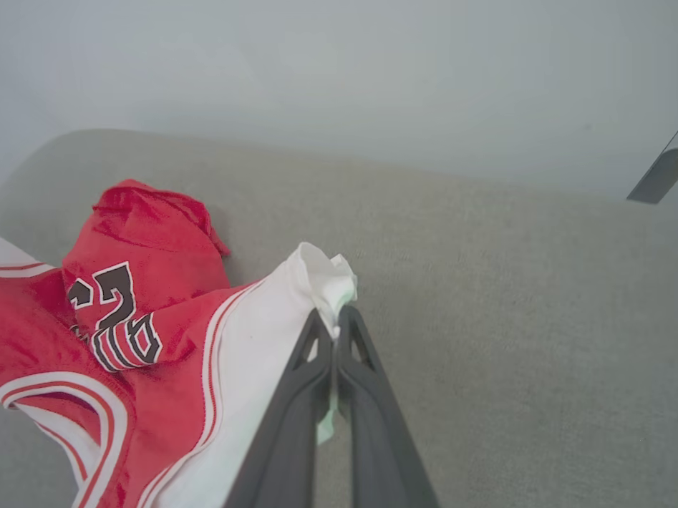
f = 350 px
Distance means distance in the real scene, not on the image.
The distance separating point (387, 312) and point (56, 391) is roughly 0.25 meters.
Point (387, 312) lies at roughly 0.31 meters from the camera.
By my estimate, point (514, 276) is 0.33 meters from the camera.
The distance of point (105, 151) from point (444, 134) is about 0.52 meters.
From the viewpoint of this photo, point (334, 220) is 0.38 meters away.
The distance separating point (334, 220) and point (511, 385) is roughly 0.22 meters.
